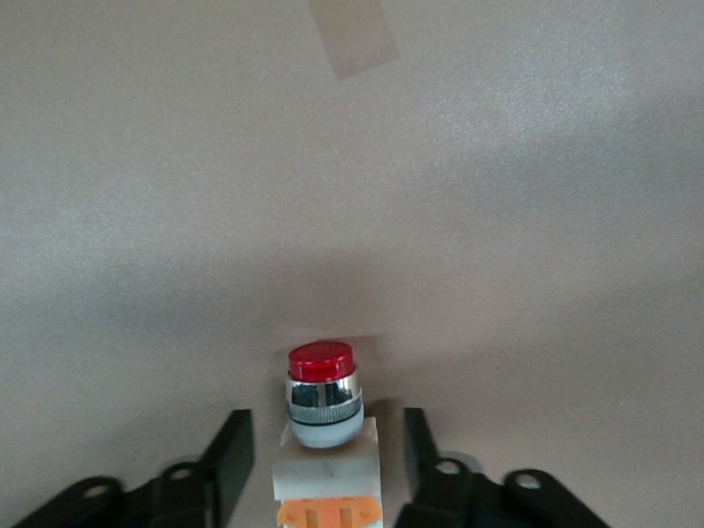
(1) Is it the spot at column 131, row 253 or the spot at column 449, row 512 that's closer to the camera? Answer in a sentence.
Solution: It looks like the spot at column 449, row 512 is nearer.
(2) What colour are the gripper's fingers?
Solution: The gripper's fingers are black.
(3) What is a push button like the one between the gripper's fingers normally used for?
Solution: Pressing to operate a machine or circuit
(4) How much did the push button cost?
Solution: I can't tell its price from the photo.
(5) The red button seen at column 326, row 441: less than 3.1 inches from camera?
Solution: No
(6) What depth would a depth sensor at the camera report for the spot at column 275, row 436? Tell me briefly.
Solution: Approximately 6.8 inches.
